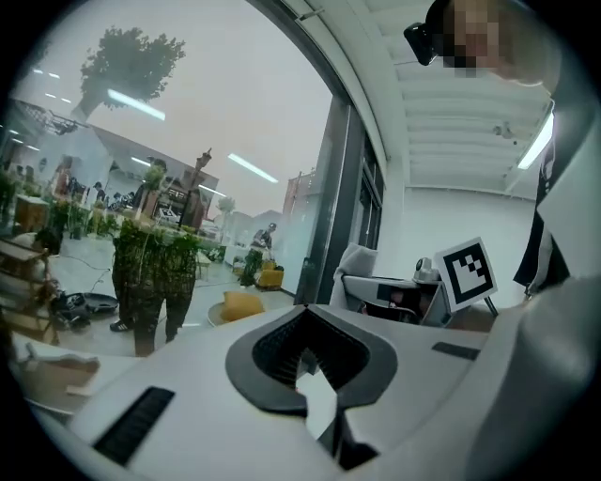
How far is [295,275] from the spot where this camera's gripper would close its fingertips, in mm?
750

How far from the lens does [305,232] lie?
880 millimetres

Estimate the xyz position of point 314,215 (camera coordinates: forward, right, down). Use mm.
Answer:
(925, 82, -149)

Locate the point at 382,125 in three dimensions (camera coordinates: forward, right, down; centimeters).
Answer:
(111.8, 84.0, -117.1)

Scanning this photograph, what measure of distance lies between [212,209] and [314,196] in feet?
2.035

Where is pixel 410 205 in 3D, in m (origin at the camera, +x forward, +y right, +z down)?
(2.105, 1.925, -0.579)

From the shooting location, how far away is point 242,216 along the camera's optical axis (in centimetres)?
64.4

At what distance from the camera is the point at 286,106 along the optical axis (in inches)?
27.87

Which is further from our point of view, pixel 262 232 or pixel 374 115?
pixel 374 115

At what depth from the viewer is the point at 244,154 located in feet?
2.046

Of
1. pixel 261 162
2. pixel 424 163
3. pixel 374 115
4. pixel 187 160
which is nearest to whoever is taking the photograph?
pixel 187 160

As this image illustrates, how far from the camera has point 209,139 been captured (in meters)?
0.494

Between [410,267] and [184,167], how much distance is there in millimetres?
2826

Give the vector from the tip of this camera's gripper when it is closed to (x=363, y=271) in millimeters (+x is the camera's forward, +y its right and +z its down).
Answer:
(77, 80, -7)

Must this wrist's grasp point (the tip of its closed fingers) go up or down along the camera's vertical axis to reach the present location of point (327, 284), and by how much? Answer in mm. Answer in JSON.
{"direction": "down", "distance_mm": 202}

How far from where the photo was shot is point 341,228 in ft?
2.580

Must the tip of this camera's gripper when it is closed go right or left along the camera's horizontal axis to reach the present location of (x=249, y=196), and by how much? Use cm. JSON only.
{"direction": "left", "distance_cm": 26.9}

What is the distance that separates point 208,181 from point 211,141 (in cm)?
19.4

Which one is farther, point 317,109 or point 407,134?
point 407,134

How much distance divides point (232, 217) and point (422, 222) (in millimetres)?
2725

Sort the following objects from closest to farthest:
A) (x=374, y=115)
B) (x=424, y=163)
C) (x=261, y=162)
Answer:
(x=261, y=162)
(x=374, y=115)
(x=424, y=163)

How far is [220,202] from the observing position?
568mm

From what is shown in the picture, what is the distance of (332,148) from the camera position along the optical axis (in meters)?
0.948

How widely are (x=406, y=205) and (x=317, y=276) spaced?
236.2 cm

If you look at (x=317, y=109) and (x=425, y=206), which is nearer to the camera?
(x=317, y=109)

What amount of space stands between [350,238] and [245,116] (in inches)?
34.28

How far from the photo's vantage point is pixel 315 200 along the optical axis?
3.066ft
